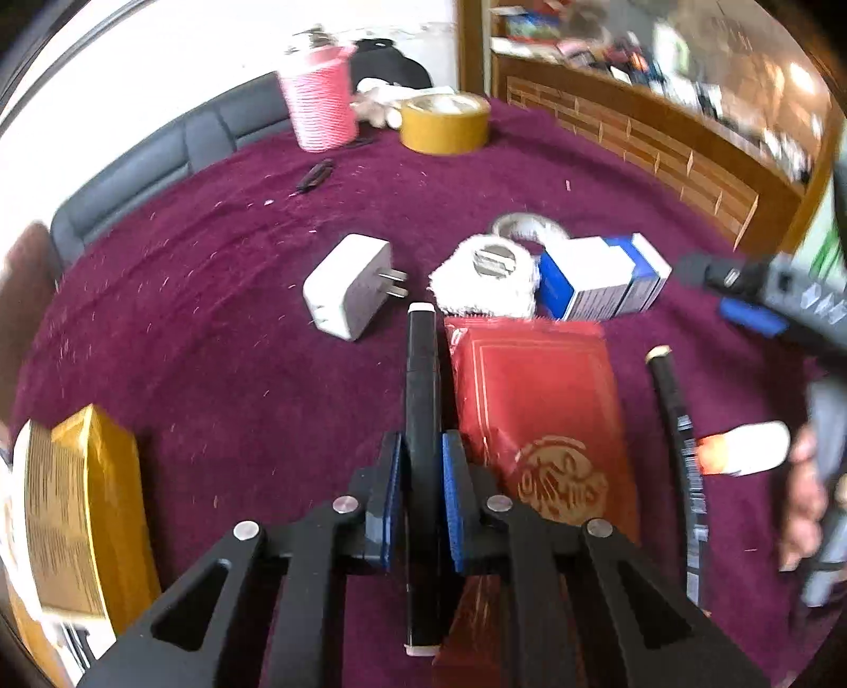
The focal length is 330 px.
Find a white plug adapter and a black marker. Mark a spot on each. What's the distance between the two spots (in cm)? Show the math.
White plug adapter: at (349, 288), depth: about 15.2 cm
Black marker: at (422, 370), depth: about 13.3 cm
Gap across the image: about 5.2 cm
Depth gap = 15.2 - 13.3 = 1.9 cm
Distance = sqrt(gap across the image^2 + depth gap^2) = sqrt(5.2^2 + 1.9^2) = 5.5 cm
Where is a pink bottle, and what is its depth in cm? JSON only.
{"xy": [317, 103], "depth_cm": 29.0}
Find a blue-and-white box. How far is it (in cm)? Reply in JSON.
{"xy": [598, 278], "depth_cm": 14.9}
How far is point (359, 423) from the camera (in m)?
0.15
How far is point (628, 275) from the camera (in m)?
0.15
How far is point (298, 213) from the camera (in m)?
0.26
